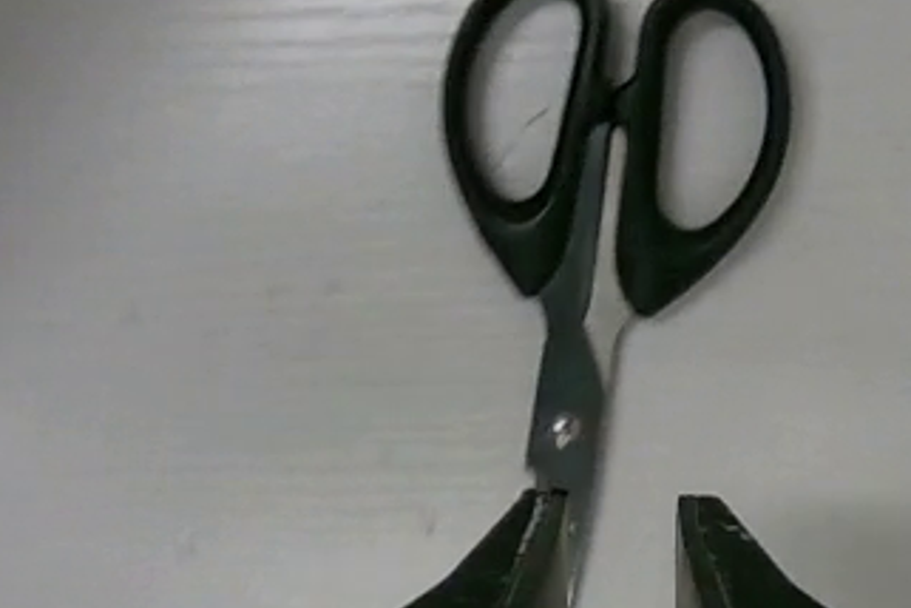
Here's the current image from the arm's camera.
Q: What's the forward offset of the scissors from the fingertips along the tool axis? Round it.
A: Roughly 3 in.
Q: In this image, how far are the gripper's fingertips from the black handle at (662, 259)? Round it.
A: Around 3 in to the black handle at (662, 259).
Q: Does the scissors appear on the left or right relative to the tool tip?
A: Left, I think.
